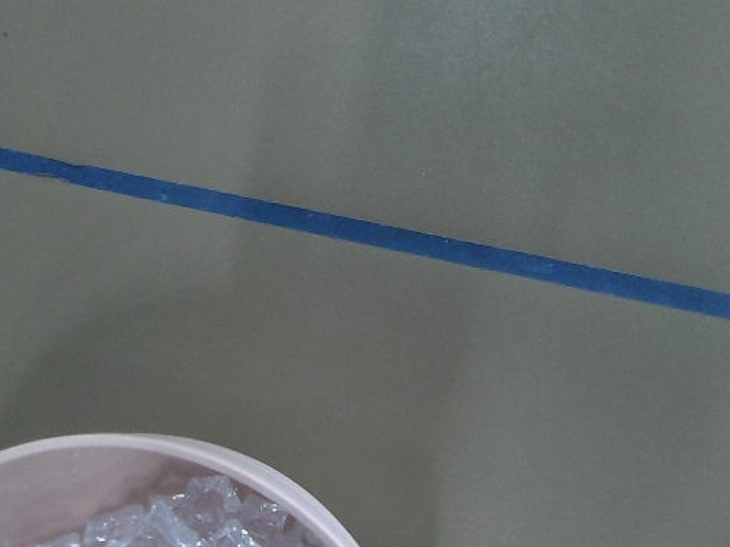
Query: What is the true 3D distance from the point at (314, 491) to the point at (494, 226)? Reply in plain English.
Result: Taking depth into account, the point at (314, 491) and the point at (494, 226) are 13.9 cm apart.
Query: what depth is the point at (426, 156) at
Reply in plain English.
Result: The point at (426, 156) has a depth from the camera of 29.1 cm.
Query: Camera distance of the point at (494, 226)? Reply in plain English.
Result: From the viewpoint of this photo, the point at (494, 226) is 28.8 cm away.
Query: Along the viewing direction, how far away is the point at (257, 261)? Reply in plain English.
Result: From the viewpoint of this photo, the point at (257, 261) is 29.5 cm away.
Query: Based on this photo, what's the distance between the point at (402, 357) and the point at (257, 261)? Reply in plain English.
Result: Measured in 3D, the distance from the point at (402, 357) to the point at (257, 261) is 7.7 cm.
